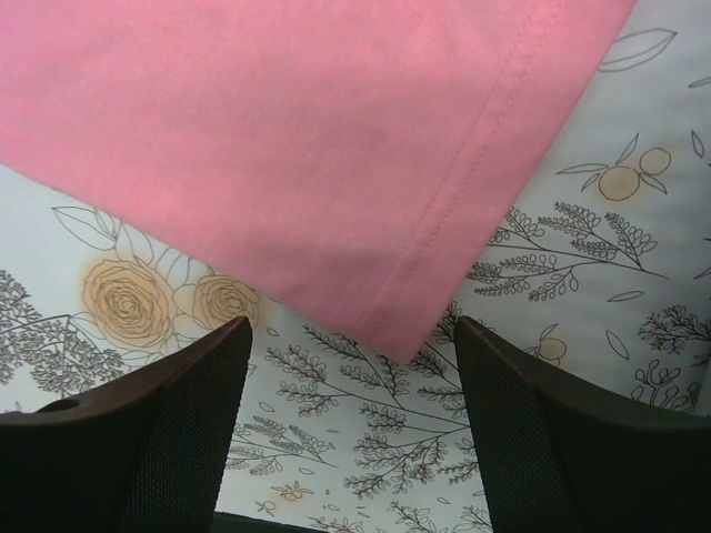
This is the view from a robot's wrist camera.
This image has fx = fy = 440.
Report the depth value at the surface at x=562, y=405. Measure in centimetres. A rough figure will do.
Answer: Roughly 8 centimetres
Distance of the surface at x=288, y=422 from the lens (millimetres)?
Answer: Roughly 183 millimetres
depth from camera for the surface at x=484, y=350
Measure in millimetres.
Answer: Roughly 118 millimetres
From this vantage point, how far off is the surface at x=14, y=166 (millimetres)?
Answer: Roughly 156 millimetres
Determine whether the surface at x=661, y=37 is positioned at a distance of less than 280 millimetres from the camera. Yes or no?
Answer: Yes
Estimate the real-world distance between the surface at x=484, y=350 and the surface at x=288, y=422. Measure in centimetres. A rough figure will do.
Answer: Roughly 10 centimetres
